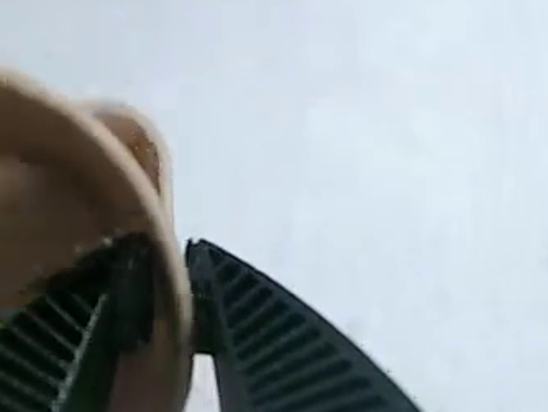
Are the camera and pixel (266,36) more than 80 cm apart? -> no
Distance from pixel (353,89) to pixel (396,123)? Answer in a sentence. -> That's roughly 2.5 cm.
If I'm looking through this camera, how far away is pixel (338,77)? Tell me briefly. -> Close to 34.8 cm.
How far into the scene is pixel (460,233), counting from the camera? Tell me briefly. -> 33.9 cm.
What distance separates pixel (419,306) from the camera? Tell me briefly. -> Looks like 33.0 cm.
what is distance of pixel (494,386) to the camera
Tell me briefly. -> 32.5 cm.
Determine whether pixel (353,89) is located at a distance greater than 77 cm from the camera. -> no
